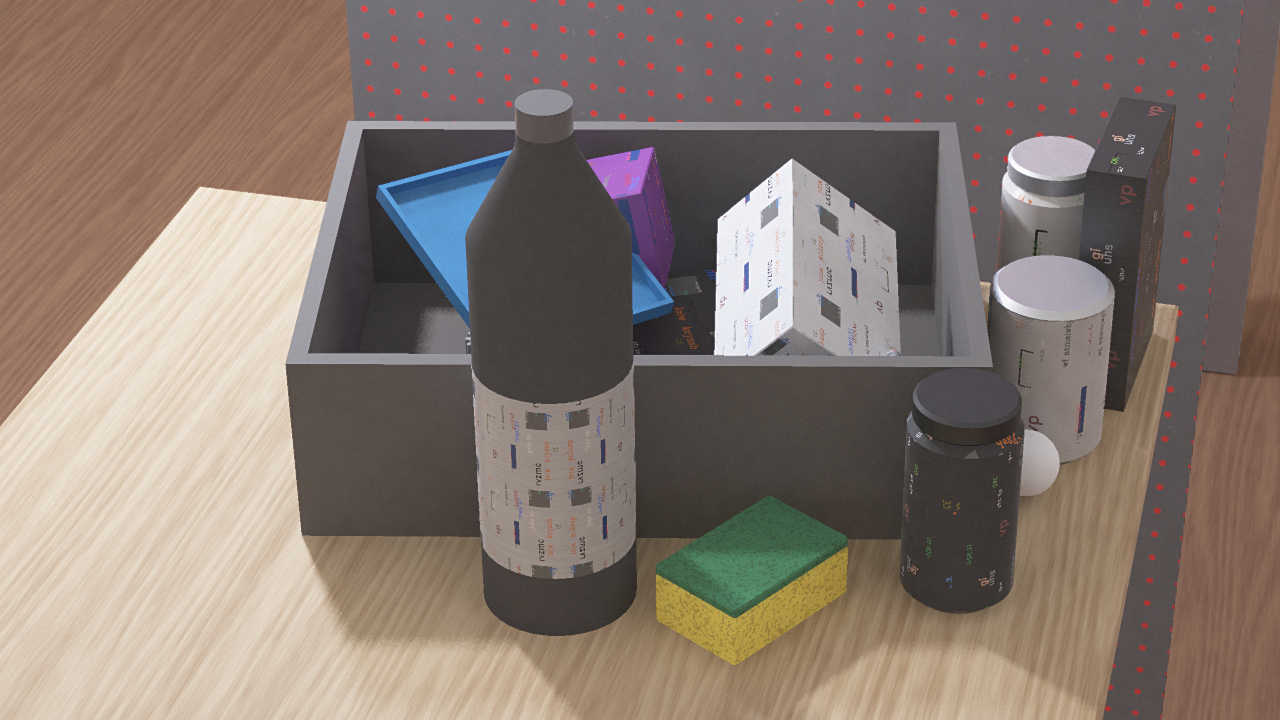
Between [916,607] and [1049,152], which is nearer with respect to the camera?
[916,607]

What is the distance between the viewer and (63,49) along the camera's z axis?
154.06 inches

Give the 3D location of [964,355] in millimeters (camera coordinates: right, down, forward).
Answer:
(189, -3, 1596)

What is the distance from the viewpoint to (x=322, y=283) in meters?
1.630

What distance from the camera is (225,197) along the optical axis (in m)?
1.971

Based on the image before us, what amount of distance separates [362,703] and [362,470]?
0.162 metres

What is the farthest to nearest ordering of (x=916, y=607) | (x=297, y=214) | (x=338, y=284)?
(x=297, y=214) → (x=338, y=284) → (x=916, y=607)

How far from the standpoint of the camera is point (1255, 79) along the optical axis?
9.668 ft

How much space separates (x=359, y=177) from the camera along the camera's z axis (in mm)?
1783

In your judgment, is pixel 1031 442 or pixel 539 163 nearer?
pixel 539 163

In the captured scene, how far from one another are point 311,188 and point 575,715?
7.068ft

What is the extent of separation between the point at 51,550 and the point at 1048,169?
662mm

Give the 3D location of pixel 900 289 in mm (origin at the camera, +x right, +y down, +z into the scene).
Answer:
(175, -47, 1845)

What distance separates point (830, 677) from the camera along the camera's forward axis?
4.922 ft

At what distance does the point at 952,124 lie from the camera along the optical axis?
5.886 feet

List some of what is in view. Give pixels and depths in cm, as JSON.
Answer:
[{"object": "jar", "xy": [961, 490], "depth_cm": 149.5}, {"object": "box", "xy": [804, 273], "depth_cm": 160.6}]

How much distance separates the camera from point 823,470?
5.194 feet

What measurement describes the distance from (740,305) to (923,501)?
18.7 cm
